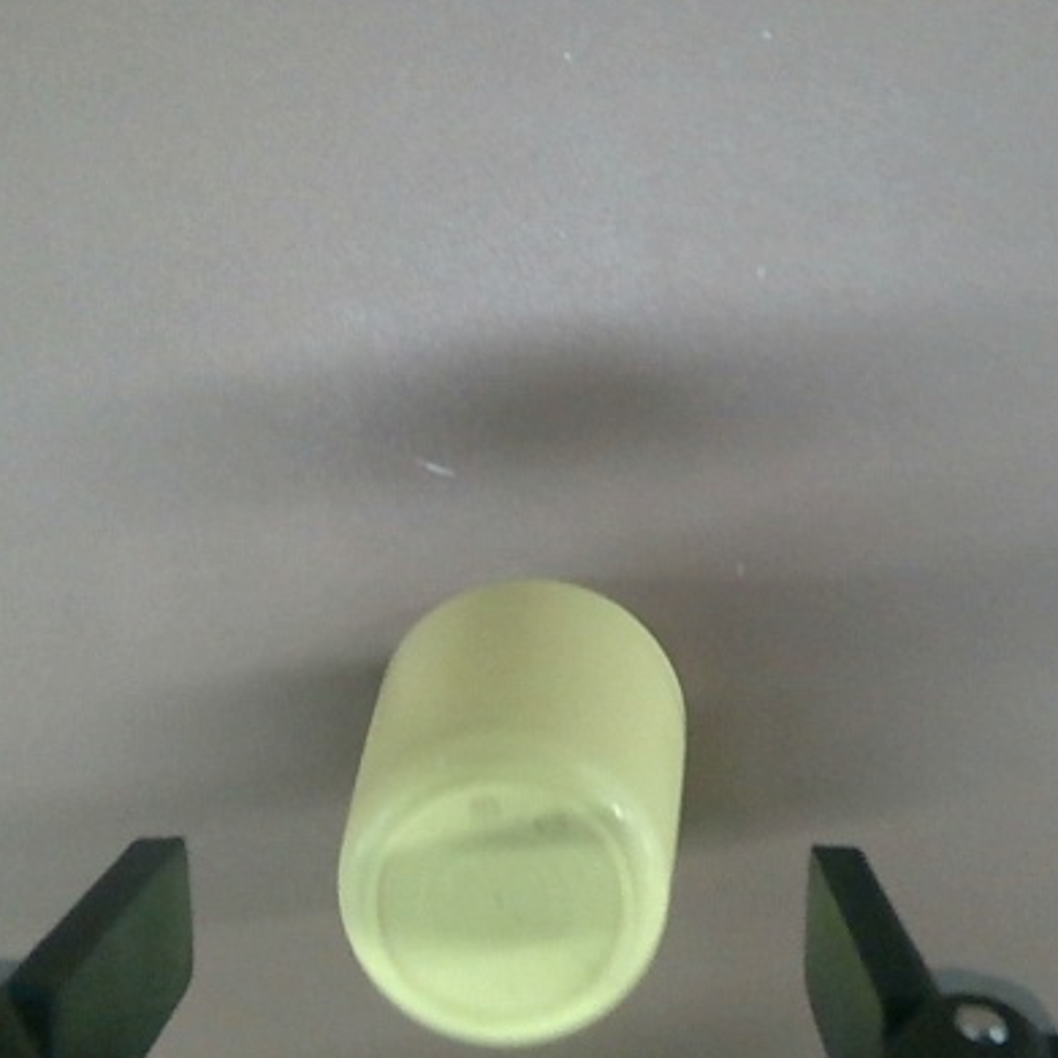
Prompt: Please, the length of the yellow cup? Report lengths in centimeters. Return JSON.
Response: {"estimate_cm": 9.8}

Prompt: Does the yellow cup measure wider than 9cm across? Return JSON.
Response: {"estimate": false}

